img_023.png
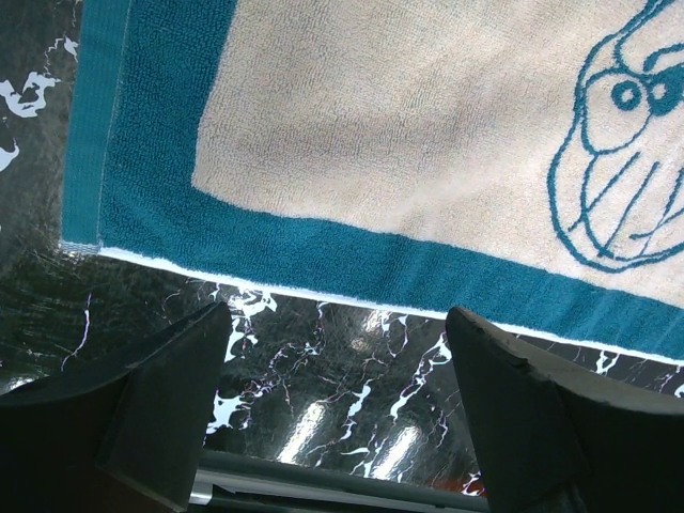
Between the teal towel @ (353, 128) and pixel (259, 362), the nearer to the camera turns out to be the teal towel @ (353, 128).
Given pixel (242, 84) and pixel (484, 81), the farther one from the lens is pixel (484, 81).
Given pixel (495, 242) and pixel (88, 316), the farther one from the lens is pixel (495, 242).
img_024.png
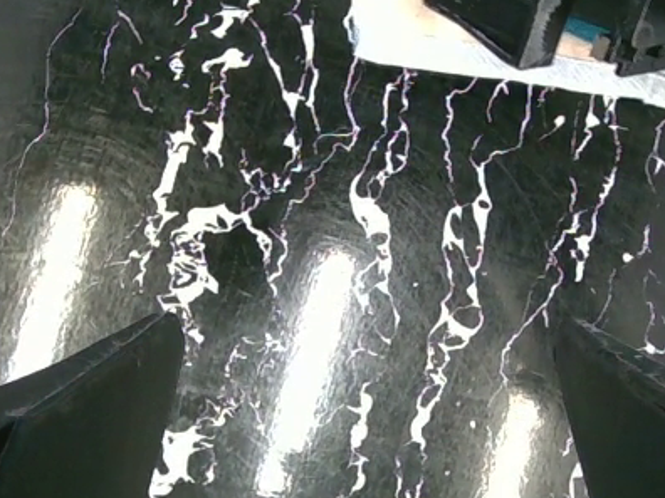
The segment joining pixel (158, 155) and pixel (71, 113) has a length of 1.7 in.
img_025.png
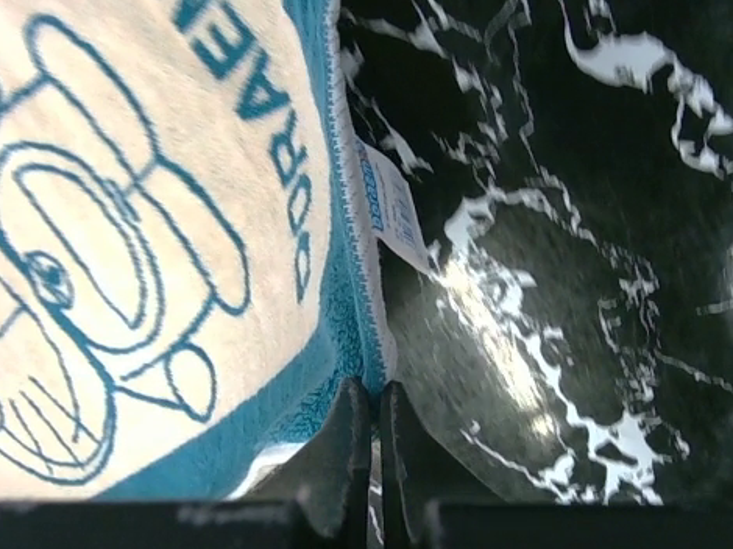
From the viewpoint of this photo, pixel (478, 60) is 8.8 in away.
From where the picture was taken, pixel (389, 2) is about 9.1 in away.
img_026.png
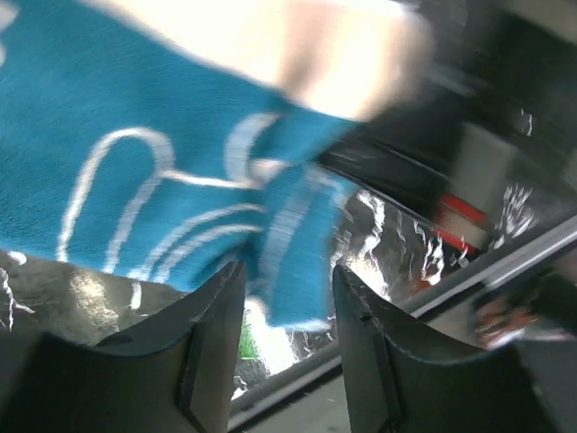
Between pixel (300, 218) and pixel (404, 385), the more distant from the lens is pixel (300, 218).
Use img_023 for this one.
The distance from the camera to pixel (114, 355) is 3.7 in.
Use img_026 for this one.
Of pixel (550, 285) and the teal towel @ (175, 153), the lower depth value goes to the teal towel @ (175, 153).
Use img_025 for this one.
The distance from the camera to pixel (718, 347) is 8.8 in.
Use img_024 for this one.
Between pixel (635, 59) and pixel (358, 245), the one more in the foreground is pixel (635, 59).
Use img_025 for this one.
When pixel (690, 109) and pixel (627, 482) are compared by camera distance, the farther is pixel (627, 482).
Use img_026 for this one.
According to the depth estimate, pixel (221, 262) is 9.7 in from the camera.
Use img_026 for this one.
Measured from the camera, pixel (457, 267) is 14.3 in away.
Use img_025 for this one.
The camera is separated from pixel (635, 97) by 8.2 in.
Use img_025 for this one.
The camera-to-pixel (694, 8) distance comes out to 7.6 in.
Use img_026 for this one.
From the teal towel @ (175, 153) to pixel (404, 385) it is 7.9 in.
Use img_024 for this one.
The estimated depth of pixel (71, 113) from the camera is 12.1 in.
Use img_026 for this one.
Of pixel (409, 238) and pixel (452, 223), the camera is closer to pixel (452, 223).
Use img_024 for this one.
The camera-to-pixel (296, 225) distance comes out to 13.1 in.
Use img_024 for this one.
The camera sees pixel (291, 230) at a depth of 13.0 in.
